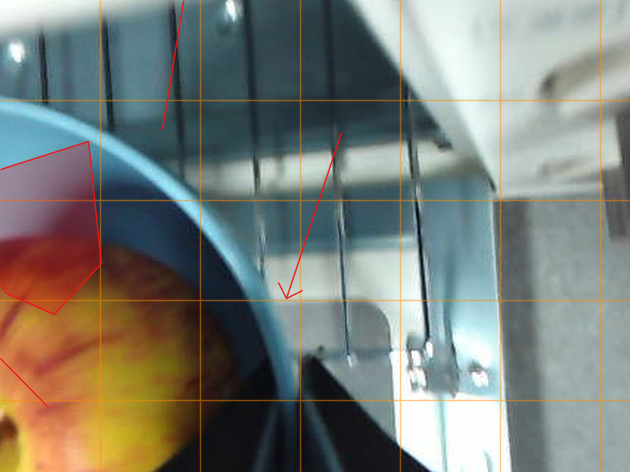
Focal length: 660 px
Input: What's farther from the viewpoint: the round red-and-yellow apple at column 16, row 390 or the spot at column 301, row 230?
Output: the spot at column 301, row 230
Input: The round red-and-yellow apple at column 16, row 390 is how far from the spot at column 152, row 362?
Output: 0.023 m
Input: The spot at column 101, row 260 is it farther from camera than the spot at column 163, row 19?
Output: no
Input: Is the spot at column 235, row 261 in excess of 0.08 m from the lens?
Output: yes
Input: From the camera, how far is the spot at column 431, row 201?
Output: 0.210 m
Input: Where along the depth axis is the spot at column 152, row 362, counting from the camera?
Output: 0.116 m
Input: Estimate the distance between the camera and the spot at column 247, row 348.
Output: 0.137 m
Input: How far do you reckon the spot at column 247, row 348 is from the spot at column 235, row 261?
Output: 0.036 m
